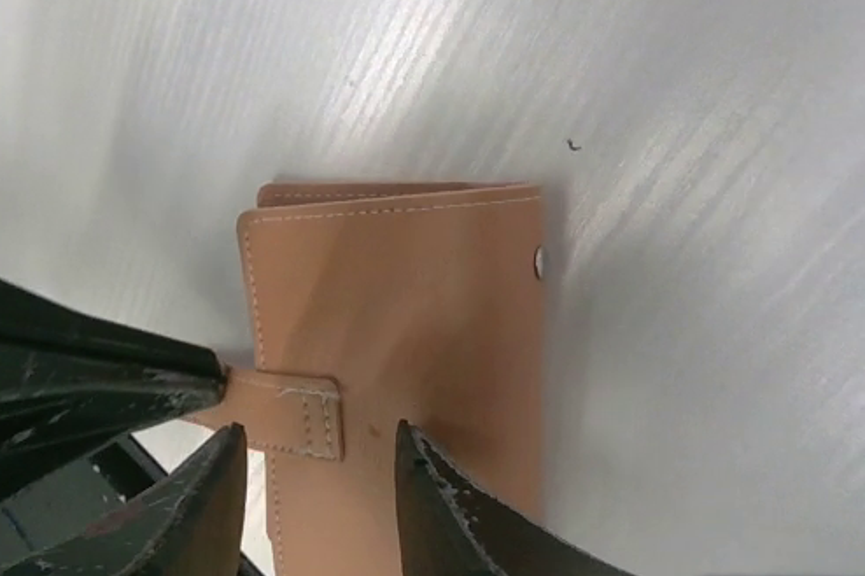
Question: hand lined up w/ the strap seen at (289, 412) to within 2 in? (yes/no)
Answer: Yes

